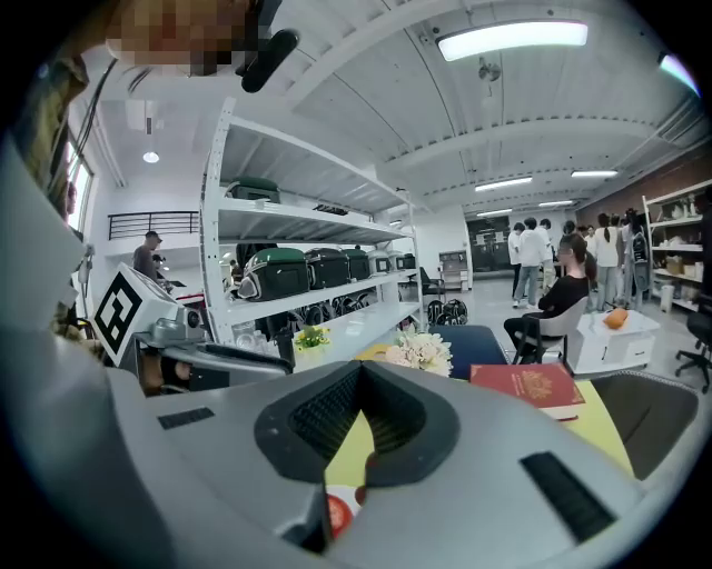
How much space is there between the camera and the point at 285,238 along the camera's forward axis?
1301 mm

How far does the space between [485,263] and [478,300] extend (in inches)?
90.15

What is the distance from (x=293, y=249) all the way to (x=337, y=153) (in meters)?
2.195

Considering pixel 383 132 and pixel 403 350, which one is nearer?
pixel 403 350

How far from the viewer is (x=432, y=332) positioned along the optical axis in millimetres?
724

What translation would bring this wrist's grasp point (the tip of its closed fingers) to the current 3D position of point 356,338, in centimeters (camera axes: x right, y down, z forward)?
(-1.6, 37.0, 107.1)

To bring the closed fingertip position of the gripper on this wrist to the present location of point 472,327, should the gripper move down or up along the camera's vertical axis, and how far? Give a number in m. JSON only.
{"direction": "down", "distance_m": 0.162}

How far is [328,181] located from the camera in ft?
4.132

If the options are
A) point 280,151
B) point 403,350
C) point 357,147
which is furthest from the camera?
point 357,147

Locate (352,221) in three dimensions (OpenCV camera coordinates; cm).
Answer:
(-5.0, -38.6, 107.4)

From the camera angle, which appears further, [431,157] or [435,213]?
[435,213]

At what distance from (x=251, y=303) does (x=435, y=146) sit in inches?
122.15

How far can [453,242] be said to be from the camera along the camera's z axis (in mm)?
5039

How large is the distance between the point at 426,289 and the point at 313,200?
306.7cm

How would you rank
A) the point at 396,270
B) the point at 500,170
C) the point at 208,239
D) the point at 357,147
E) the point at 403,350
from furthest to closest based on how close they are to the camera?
the point at 500,170
the point at 357,147
the point at 396,270
the point at 208,239
the point at 403,350

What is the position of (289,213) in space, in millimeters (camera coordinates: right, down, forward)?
(-326, -310, 722)

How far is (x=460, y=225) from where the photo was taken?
4.883 meters

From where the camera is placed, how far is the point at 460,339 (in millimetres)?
614

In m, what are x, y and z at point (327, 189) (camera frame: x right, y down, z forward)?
(-0.291, -0.823, 1.402)

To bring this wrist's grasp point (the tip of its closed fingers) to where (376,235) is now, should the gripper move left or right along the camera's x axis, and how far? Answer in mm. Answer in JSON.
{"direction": "right", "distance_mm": 171}

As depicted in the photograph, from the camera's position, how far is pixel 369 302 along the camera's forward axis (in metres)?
2.454

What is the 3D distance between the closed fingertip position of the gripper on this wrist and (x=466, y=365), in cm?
58.1

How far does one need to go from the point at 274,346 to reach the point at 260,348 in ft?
1.269

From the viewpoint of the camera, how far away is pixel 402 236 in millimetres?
1801

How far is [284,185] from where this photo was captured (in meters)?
1.183

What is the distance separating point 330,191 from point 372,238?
652 mm
